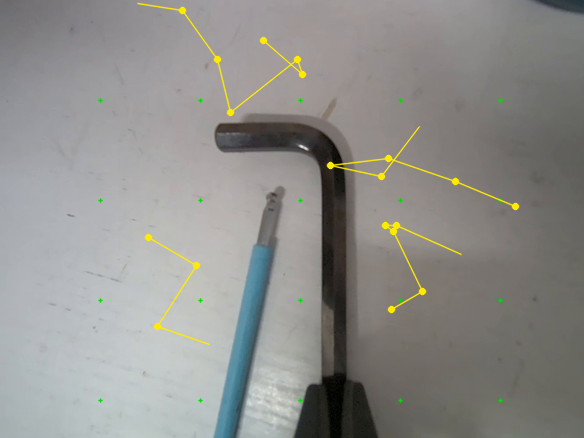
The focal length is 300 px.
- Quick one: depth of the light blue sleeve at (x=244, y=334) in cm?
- 8.9 cm
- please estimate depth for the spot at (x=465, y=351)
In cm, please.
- 7.4 cm
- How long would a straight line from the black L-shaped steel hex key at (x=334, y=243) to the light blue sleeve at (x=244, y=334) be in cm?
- 3.7 cm
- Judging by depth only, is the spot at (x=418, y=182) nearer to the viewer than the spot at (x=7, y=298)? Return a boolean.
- true
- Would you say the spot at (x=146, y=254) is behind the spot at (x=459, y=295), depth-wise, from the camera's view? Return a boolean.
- true
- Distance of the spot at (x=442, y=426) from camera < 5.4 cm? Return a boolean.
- false
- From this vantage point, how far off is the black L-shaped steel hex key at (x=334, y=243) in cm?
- 8.5 cm
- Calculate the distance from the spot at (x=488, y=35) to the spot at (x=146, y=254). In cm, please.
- 12.1 cm
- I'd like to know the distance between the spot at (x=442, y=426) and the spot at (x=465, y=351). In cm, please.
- 2.0 cm
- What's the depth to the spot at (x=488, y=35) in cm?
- 7.8 cm
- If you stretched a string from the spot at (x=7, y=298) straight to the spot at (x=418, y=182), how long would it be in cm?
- 14.5 cm
